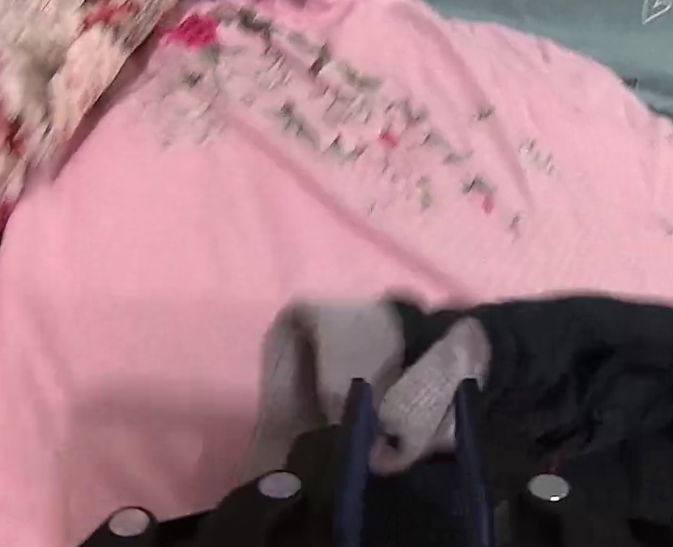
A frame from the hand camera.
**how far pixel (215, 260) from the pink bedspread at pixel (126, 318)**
about 58 millimetres

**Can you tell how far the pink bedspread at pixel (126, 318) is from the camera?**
about 212 millimetres

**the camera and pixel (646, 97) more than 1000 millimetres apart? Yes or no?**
no

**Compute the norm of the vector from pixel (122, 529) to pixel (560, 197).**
about 404 millimetres

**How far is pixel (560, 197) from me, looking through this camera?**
about 387 millimetres

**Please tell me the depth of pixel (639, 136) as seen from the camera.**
about 513 millimetres

